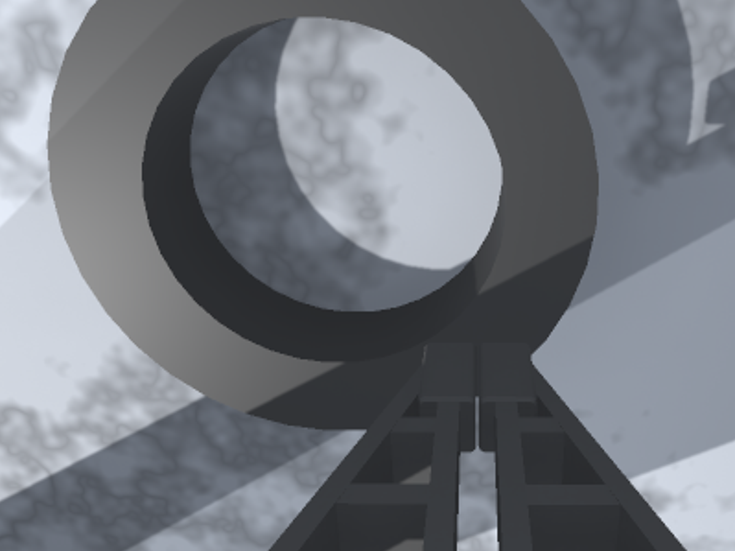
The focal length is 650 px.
Input: How far from the camera would you say point (533,67) is? Tell me briefly.
Output: It's about 118 mm away.
Input: What's the depth to point (74,312)? Tell me briefly.
Output: I'd estimate 188 mm.
Input: How far apart, point to point, are point (229,389) and point (417,325)? Tell me briefly.
Output: They're about 46 mm apart.
